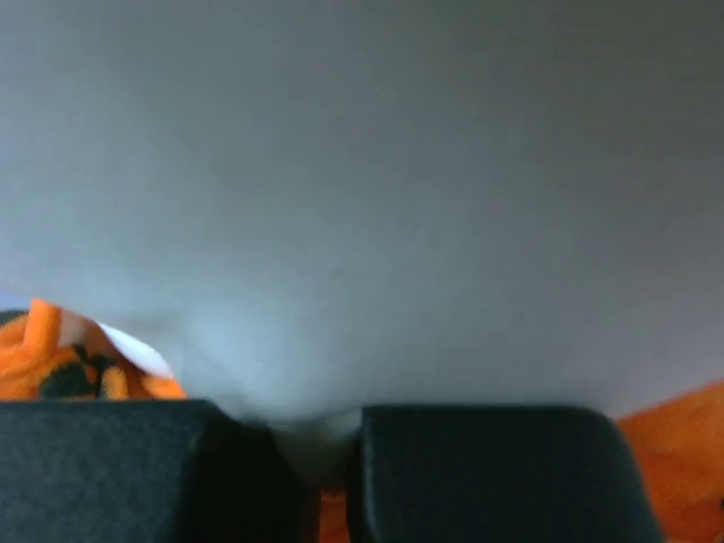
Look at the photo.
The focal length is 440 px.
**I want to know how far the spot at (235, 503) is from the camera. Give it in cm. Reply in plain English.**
I'd estimate 4.3 cm.

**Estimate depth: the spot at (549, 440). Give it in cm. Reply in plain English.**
Maybe 3.2 cm.

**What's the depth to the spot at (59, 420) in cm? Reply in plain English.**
About 3.3 cm from the camera.

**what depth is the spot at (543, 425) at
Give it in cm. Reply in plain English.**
Estimated at 3.3 cm.

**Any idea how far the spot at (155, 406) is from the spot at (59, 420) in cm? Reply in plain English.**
~0.7 cm

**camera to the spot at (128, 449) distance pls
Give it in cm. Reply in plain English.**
3.2 cm, roughly.

